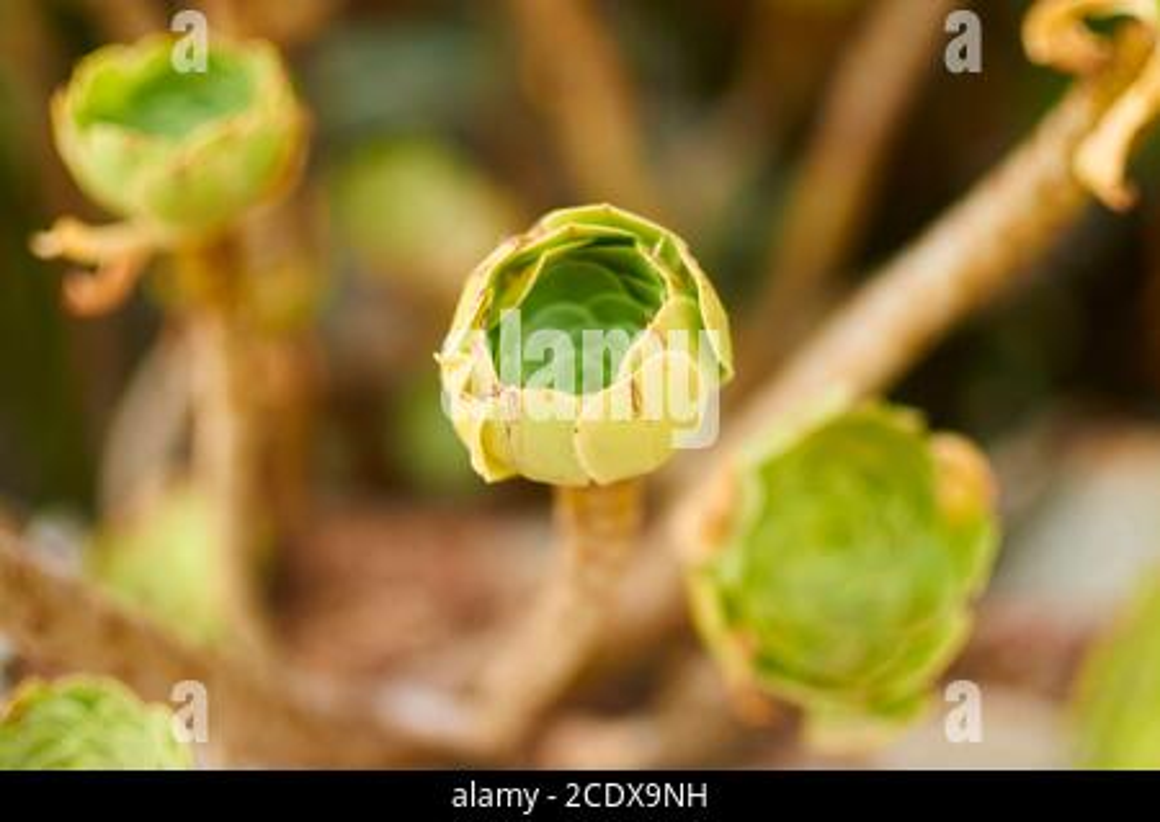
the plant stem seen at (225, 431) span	68 mm.
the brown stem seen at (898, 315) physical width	14 mm.
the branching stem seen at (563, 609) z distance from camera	423 mm.
